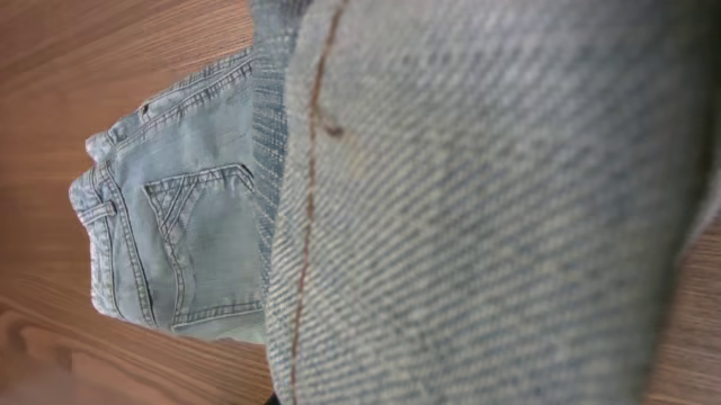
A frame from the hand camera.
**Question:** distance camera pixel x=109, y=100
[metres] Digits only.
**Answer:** 0.354

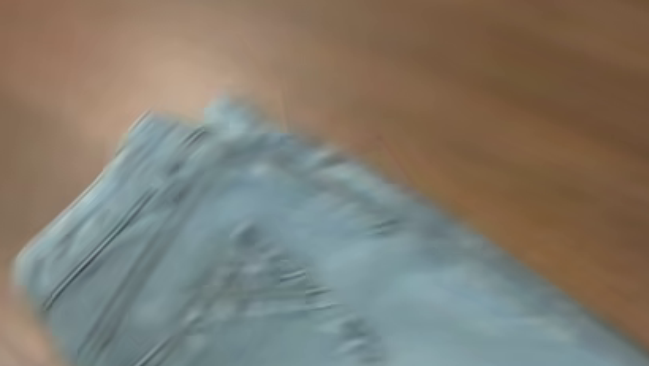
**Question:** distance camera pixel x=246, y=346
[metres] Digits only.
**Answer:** 0.306

